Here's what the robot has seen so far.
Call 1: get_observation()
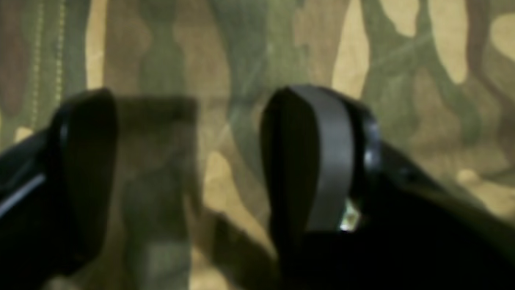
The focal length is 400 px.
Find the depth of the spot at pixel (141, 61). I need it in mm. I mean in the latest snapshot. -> 125 mm.
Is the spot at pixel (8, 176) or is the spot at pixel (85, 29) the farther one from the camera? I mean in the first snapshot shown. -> the spot at pixel (85, 29)
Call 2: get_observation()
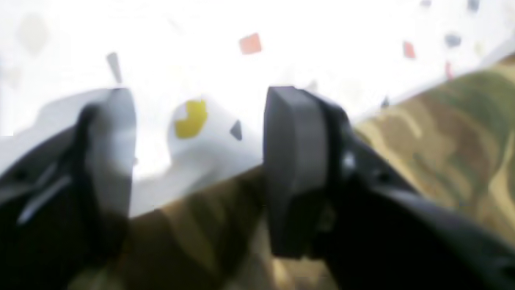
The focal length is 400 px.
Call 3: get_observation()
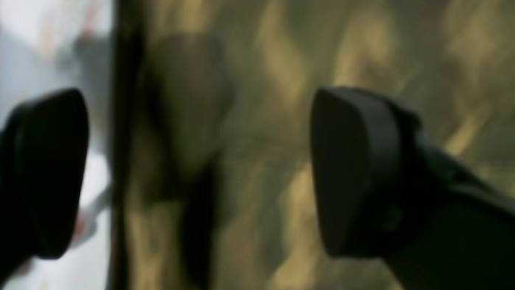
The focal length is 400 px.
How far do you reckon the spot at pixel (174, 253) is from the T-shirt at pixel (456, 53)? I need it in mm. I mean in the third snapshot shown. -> About 172 mm apart.
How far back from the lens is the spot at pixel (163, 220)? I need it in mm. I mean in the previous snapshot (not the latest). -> About 127 mm.
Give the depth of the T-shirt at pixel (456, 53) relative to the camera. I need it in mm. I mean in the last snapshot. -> The depth is 217 mm.
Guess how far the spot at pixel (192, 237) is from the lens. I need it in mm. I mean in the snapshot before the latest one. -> That's 128 mm.
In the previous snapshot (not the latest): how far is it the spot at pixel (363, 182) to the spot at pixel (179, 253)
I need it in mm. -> 68 mm or so.
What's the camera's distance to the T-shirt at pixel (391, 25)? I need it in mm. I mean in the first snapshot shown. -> The T-shirt at pixel (391, 25) sits about 139 mm away.
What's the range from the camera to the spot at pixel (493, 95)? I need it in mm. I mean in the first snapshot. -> Roughly 136 mm from the viewpoint.
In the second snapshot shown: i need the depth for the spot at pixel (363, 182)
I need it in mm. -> Its depth is about 84 mm.
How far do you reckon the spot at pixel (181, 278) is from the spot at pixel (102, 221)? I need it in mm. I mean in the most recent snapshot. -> Close to 45 mm.
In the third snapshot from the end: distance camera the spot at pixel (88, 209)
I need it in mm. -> 88 mm or so.
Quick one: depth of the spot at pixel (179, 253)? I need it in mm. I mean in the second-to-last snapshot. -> It's 126 mm away.
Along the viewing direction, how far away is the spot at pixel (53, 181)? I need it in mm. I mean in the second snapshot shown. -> That's 77 mm.
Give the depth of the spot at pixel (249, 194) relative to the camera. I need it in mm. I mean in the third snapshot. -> Roughly 185 mm.
